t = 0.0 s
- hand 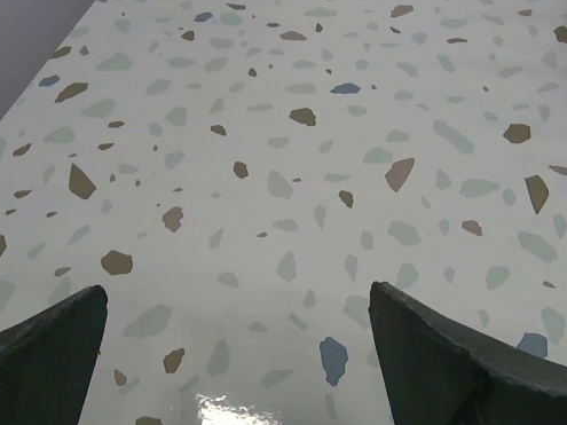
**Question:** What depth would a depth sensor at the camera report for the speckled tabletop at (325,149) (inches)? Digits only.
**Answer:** 10.9

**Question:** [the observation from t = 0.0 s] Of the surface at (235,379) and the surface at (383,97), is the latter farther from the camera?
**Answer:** yes

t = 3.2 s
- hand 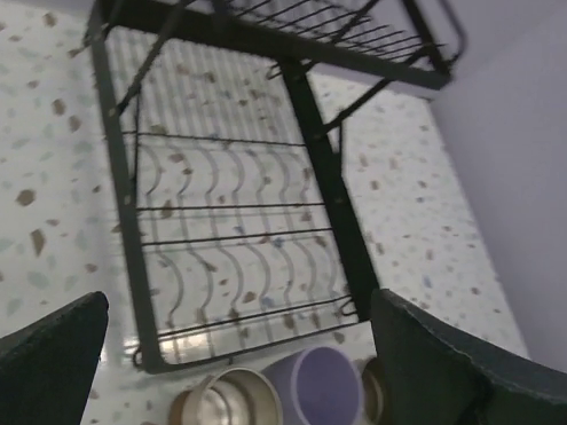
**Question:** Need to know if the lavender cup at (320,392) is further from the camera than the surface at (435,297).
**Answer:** no

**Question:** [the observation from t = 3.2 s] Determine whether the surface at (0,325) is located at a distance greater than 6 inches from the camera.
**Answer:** yes

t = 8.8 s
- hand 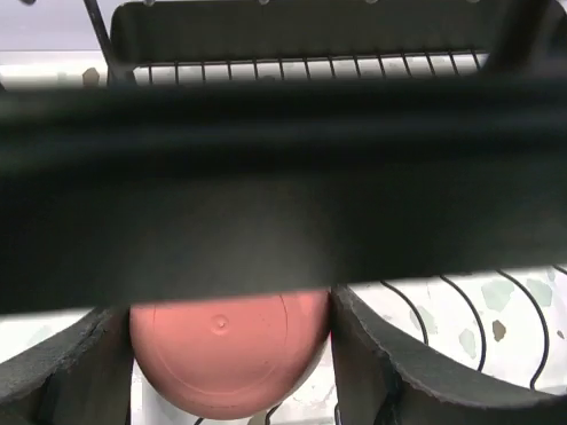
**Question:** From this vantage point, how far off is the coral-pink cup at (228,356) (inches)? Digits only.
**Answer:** 4.8

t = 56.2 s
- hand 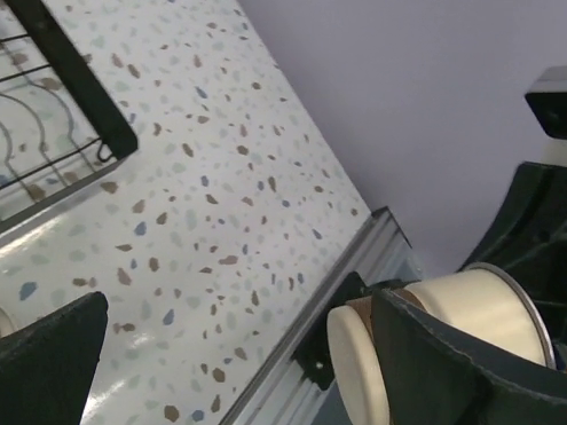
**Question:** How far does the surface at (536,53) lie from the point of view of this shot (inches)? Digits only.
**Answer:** 25.2

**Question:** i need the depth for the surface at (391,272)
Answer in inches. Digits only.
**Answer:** 31.9

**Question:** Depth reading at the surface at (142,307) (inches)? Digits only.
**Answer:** 18.2

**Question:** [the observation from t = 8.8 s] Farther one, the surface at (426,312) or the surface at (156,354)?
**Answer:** surface at (426,312)

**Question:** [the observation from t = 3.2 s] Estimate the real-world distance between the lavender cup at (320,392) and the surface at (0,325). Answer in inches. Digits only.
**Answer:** 11.5

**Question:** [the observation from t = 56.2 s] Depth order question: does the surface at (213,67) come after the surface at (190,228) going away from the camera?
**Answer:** yes

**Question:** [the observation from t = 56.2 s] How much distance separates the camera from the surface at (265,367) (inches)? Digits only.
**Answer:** 21.6

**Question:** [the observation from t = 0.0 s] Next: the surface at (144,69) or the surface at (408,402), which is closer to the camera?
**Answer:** surface at (408,402)

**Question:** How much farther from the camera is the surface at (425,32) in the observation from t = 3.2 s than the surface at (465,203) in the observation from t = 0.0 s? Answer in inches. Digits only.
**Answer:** 8.6

